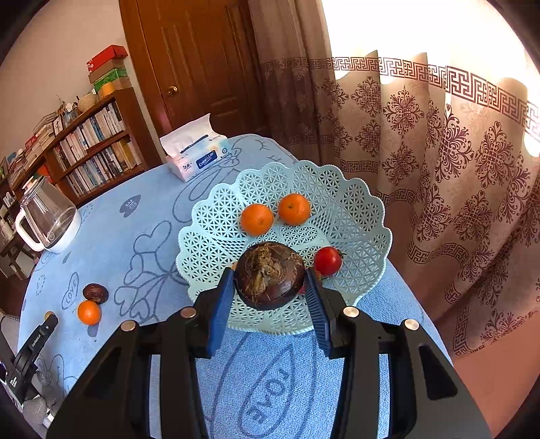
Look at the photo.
> I'd like to know the width of the large dark brown fruit. Report lengths in centimetres. Use a full sentence.
For the large dark brown fruit, the width is 4.1 cm.
> Calculate the distance from the pale blue lattice basket near (357, 215) to the large dark brown fruit near (269, 275). Report lengths in centimetres. Use a full sentence.
Going straight from the pale blue lattice basket to the large dark brown fruit covers 15.5 cm.
> Report the depth value at the pale blue lattice basket. Report lengths in centimetres. Use a full sentence.
Seen from the camera, the pale blue lattice basket lies at a depth of 21.9 cm.
> I'd like the distance from the camera to the large dark brown fruit. Report lengths in centimetres. Use a full sentence.
From the lens, the large dark brown fruit is about 10.7 cm away.
> How far from the camera would you say the red tomato is (centimetres)? Use a full sentence.
From the lens, the red tomato is about 19.3 cm away.
